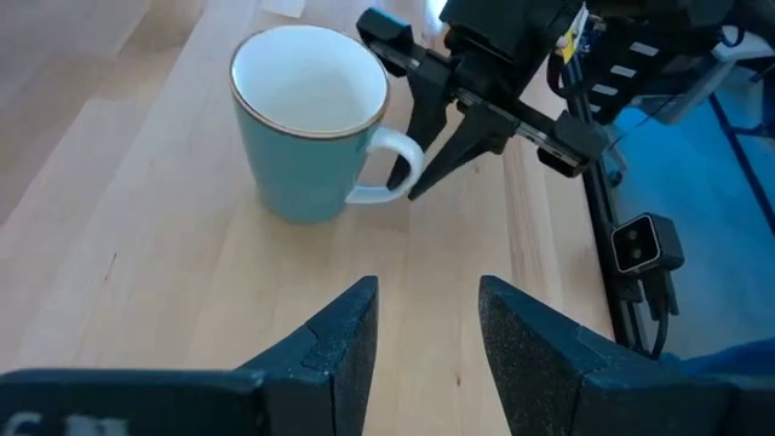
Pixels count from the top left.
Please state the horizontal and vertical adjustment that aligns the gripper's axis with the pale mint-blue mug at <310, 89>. The gripper should go 2 in to the left and 2 in up.
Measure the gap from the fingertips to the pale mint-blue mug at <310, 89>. 6 in in a straight line.
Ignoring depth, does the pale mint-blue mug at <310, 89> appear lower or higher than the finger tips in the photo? The pale mint-blue mug at <310, 89> is higher in the photo.
